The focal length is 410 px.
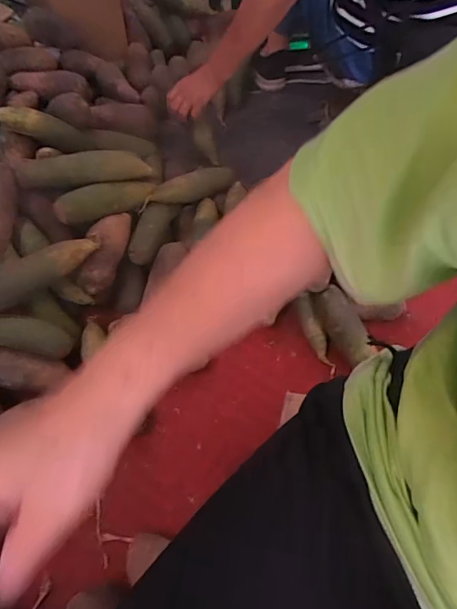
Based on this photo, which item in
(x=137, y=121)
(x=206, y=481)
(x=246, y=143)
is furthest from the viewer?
(x=246, y=143)

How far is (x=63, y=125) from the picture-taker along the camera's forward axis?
81.8 centimetres

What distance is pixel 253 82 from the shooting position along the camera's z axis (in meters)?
1.20

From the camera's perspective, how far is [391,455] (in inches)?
11.37

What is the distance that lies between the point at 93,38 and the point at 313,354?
3.483ft

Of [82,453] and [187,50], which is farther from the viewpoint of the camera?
[187,50]

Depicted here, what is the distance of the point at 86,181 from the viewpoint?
2.361ft

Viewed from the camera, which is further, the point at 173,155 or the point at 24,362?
the point at 173,155

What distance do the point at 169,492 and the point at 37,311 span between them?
1.184 ft

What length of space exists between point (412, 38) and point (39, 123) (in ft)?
2.35

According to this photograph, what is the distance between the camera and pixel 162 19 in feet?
4.04

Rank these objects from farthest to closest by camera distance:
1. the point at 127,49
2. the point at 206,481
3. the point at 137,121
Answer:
the point at 127,49, the point at 137,121, the point at 206,481

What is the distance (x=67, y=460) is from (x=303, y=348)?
55.7 cm

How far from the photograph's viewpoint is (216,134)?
1003mm

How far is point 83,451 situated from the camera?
0.22 meters

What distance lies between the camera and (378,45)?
2.581ft

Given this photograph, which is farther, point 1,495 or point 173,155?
point 173,155

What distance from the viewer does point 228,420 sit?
67.8cm

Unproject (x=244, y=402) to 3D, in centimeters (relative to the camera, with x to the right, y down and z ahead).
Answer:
(2.7, 16.3, 69.2)

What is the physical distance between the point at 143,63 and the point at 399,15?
0.66 metres

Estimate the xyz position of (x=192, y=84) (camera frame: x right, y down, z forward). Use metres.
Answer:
(-0.075, -0.461, 0.869)

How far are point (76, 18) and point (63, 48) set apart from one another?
8.8cm

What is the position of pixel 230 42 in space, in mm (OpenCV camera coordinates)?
(4, -515, 816)
